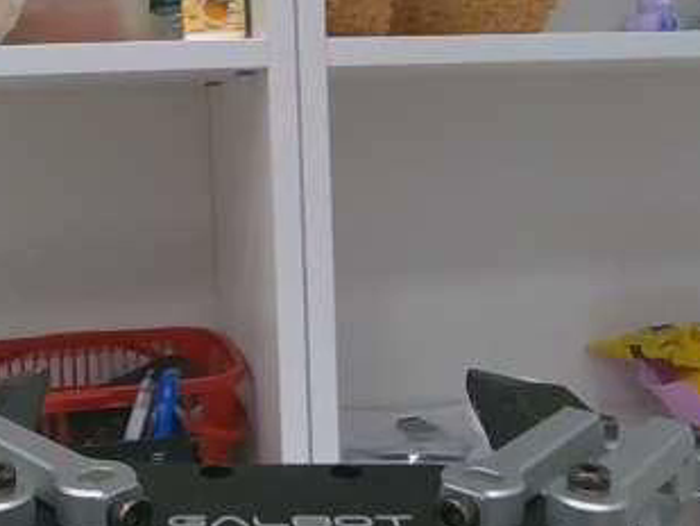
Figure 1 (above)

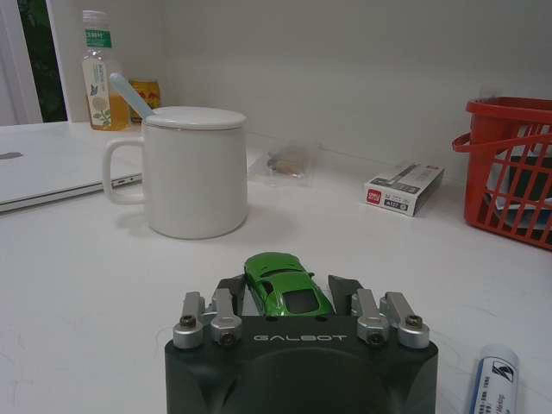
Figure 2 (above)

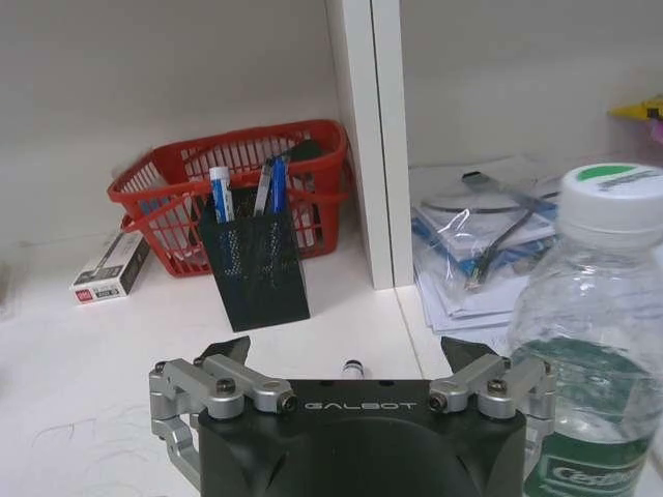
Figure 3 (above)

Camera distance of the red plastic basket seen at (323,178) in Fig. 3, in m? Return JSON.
{"result_m": 0.398}
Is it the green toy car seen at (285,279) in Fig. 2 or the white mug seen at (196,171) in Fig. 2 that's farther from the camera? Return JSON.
{"result": "white mug"}
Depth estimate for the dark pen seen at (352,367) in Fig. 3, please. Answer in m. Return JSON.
{"result_m": 0.295}
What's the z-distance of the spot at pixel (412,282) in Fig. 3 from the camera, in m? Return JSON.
{"result_m": 0.389}
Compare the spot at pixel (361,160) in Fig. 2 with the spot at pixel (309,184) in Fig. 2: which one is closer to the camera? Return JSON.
{"result": "spot at pixel (309,184) in Fig. 2"}
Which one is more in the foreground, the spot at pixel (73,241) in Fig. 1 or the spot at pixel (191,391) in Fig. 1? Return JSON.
{"result": "spot at pixel (191,391) in Fig. 1"}
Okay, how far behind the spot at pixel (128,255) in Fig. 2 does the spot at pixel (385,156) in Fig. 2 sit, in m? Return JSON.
{"result_m": 0.281}
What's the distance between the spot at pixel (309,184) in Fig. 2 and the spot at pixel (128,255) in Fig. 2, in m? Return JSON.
{"result_m": 0.238}
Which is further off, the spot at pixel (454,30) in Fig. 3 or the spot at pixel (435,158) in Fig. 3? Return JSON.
{"result": "spot at pixel (435,158) in Fig. 3"}
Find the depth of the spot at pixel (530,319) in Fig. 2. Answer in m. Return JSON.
{"result_m": 0.212}
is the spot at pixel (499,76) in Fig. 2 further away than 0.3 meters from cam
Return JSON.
{"result": true}
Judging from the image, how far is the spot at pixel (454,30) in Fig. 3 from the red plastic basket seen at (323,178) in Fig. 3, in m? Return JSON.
{"result_m": 0.271}
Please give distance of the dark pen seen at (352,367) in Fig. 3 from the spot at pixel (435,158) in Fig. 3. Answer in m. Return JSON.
{"result_m": 0.379}
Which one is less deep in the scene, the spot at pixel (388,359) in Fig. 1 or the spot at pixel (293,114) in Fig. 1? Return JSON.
{"result": "spot at pixel (293,114) in Fig. 1"}
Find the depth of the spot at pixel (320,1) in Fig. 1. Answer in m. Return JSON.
{"result_m": 0.548}
